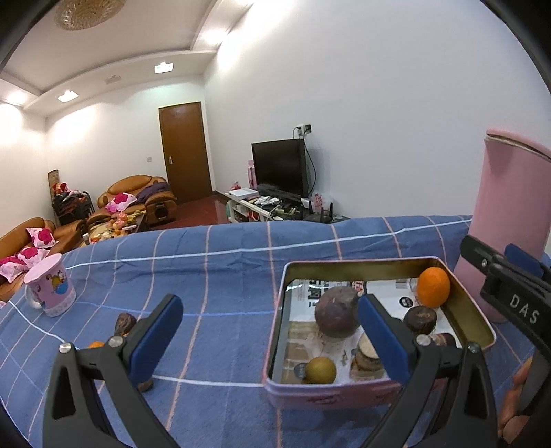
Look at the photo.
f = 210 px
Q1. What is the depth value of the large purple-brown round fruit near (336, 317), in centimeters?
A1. 16.9 centimeters

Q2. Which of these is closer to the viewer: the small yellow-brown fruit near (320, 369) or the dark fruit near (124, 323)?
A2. the small yellow-brown fruit

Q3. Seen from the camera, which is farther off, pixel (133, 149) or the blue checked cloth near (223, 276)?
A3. pixel (133, 149)

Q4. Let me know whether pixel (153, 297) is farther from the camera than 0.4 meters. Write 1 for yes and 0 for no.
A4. 0

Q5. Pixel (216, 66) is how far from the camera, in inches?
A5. 106.2 inches

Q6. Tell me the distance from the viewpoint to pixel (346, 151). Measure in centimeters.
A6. 123.3 centimeters

